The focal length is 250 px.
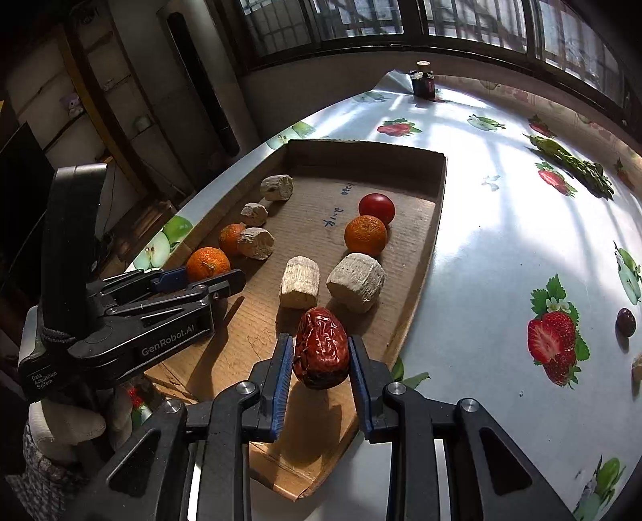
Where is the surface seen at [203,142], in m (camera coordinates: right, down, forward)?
(-0.894, -1.062, 1.579)

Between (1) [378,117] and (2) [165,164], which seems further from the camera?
(2) [165,164]

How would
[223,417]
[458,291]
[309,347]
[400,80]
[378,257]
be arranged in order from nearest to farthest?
[223,417] < [309,347] < [458,291] < [378,257] < [400,80]

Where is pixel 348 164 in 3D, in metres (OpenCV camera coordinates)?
(0.037, -0.133, 0.269)

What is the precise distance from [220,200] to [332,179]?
0.13m

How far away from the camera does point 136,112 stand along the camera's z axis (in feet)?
3.54

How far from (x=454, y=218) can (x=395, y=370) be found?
151 mm

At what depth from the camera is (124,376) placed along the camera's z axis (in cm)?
8.0

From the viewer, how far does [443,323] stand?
0.15 meters

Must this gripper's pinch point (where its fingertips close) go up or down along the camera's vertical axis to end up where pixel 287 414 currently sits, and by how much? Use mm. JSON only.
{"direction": "down", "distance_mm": 50}

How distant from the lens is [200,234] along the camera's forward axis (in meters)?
0.23

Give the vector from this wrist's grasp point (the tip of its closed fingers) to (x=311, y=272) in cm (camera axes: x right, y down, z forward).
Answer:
(-0.5, -4.0, 3.9)

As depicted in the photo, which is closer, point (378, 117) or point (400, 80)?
point (378, 117)

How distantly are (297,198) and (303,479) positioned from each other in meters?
0.26

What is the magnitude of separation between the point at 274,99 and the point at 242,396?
1.93 m

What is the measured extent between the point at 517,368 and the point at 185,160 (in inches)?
83.13

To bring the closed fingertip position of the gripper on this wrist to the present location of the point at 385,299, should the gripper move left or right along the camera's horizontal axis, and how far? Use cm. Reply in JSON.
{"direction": "right", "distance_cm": 4.7}

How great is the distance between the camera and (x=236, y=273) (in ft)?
0.60

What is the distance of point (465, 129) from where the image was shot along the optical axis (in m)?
0.30

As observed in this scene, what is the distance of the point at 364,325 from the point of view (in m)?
0.16

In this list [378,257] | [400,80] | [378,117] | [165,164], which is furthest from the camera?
[165,164]

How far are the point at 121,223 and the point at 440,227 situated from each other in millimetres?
1833

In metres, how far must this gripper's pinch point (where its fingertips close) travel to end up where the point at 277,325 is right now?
0.05

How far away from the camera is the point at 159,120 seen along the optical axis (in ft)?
4.06

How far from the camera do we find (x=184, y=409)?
0.208ft

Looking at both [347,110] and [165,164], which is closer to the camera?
[347,110]

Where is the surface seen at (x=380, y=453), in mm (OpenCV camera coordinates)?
(37, 102, 113)
